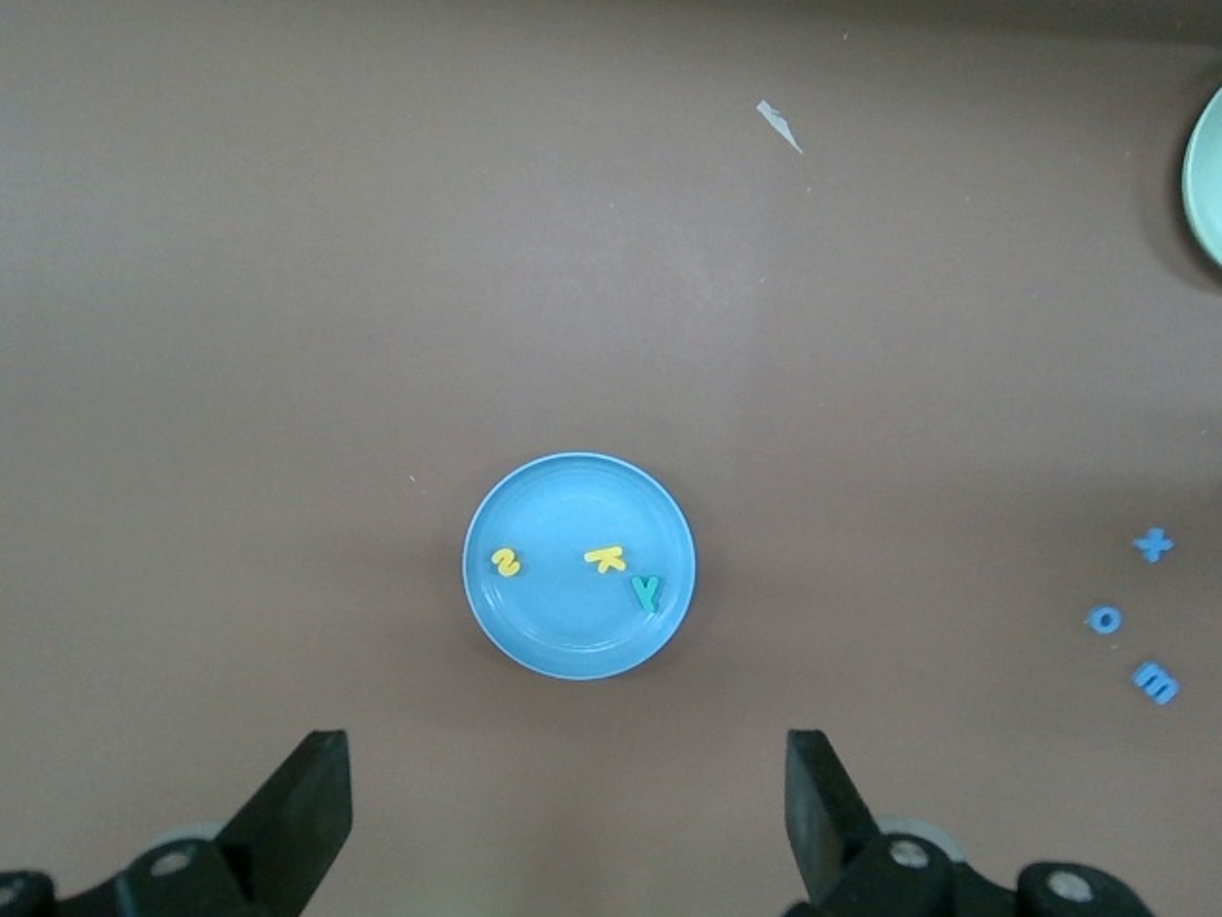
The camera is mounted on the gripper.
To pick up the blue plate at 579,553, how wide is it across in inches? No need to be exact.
8 inches
